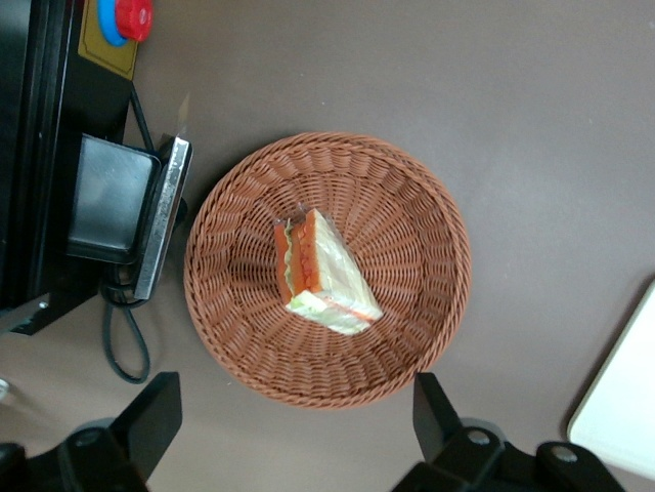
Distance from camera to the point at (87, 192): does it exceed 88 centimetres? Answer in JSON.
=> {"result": false}
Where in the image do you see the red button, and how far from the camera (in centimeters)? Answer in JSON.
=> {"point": [123, 15], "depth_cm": 31.7}
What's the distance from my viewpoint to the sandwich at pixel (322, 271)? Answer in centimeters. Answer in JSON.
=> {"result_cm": 33.5}
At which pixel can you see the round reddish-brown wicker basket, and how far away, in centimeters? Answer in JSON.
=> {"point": [409, 235], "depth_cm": 44.1}
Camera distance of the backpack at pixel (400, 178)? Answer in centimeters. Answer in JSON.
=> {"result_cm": null}
